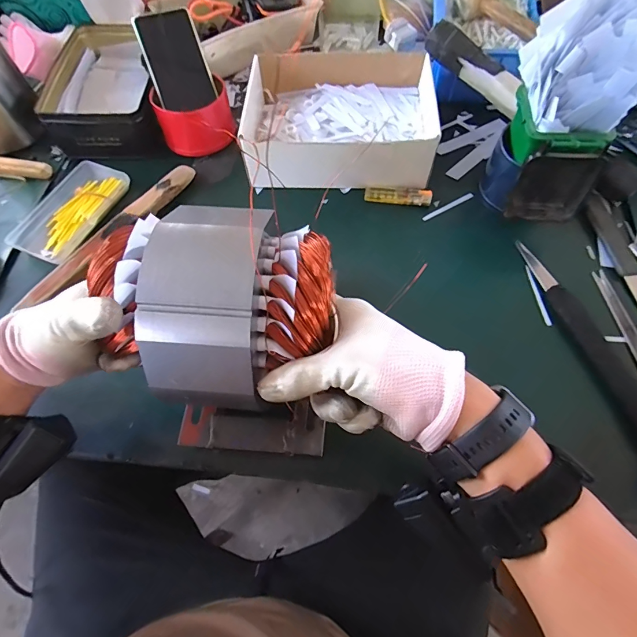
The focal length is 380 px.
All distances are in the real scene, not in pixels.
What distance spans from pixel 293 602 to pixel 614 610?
33.8 cm

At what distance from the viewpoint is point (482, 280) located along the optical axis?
1.549 ft

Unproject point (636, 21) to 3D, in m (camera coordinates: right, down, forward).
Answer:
(0.268, -0.251, 0.322)

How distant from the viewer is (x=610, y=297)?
0.438 meters

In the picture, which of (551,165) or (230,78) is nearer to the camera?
(551,165)

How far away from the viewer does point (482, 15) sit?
0.577m

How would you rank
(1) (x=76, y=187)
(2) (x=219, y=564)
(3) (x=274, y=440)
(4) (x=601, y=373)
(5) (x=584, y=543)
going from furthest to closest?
(1) (x=76, y=187)
(2) (x=219, y=564)
(4) (x=601, y=373)
(3) (x=274, y=440)
(5) (x=584, y=543)

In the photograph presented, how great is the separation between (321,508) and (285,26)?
1.042m

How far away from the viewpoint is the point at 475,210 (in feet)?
1.630

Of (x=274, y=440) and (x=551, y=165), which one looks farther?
(x=551, y=165)

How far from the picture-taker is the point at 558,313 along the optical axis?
42.3 centimetres

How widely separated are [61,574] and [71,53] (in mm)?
722

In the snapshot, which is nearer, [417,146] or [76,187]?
[417,146]

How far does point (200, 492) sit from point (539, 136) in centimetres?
108.1

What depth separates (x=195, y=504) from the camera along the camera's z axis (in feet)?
3.385

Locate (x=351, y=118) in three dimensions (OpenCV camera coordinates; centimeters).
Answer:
(4.4, -27.0, 51.6)

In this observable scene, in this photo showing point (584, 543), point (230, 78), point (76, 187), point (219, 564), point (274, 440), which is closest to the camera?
point (584, 543)

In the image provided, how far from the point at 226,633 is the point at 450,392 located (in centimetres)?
27.7

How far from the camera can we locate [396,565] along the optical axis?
17.20 inches

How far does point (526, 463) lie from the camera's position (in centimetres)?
20.6

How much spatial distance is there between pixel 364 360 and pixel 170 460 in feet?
0.854

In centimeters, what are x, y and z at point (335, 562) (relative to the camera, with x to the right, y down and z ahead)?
(2.1, 29.6, 46.3)

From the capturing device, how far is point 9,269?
0.473 metres
